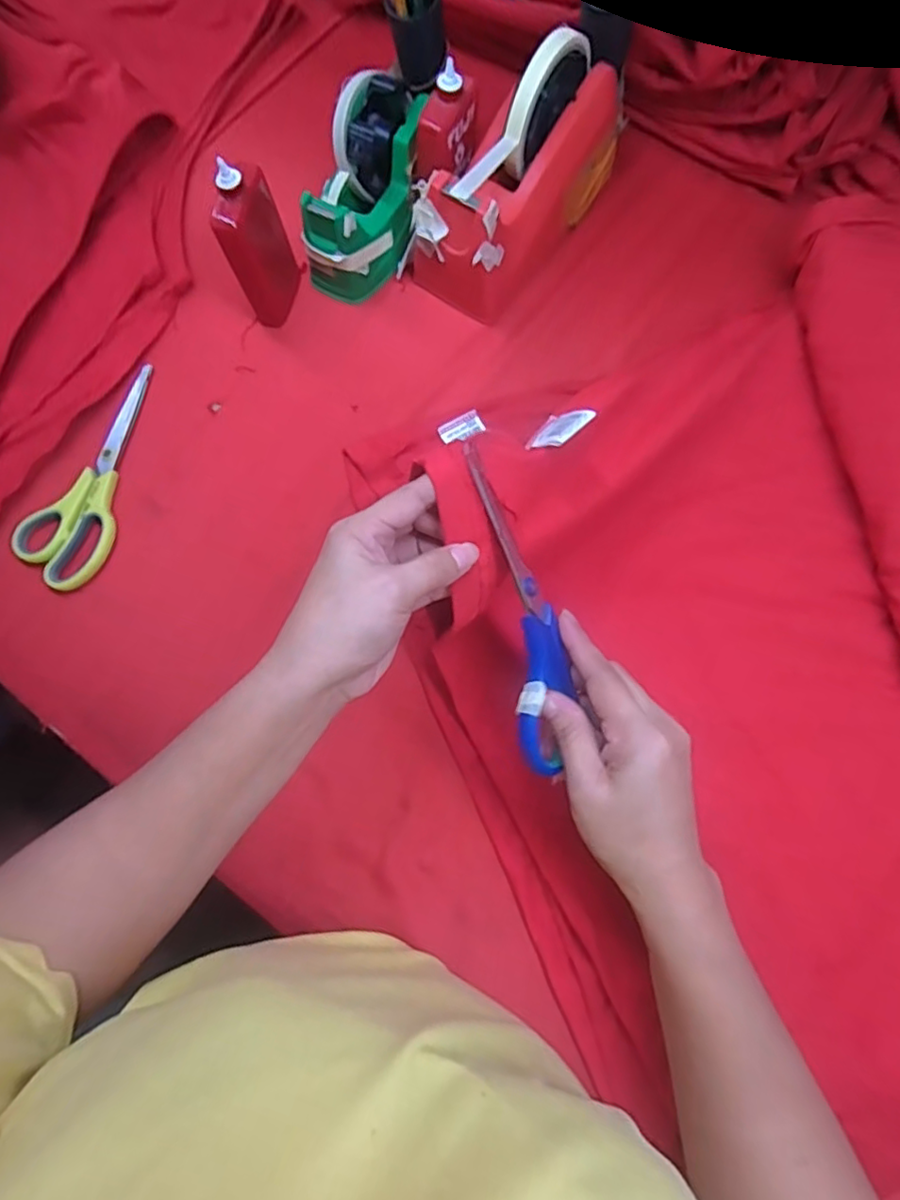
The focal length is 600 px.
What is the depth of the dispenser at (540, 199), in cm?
45.8
